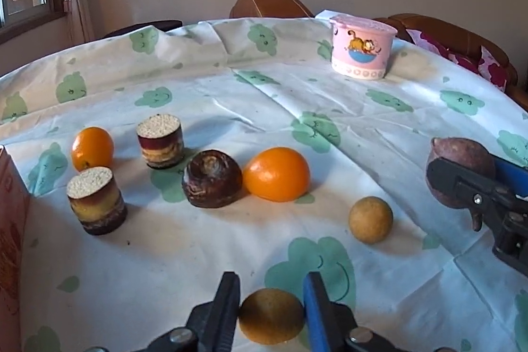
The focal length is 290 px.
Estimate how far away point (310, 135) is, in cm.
23.5
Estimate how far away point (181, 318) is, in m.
0.12
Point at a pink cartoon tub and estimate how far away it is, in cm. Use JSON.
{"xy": [362, 46], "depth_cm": 34.3}
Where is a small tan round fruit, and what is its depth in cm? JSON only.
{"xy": [272, 322], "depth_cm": 10.6}
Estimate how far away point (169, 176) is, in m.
0.19
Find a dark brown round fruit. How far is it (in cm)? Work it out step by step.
Position in the image: (212, 178)
Opposite edges: (182, 178), (242, 178)
Size in the image = 242 − 182 = 60 px
Real size ≈ 3.6 cm
Depth = focal length × real size / size in the image = 290 × 3.6 / 60 = 17.4 cm
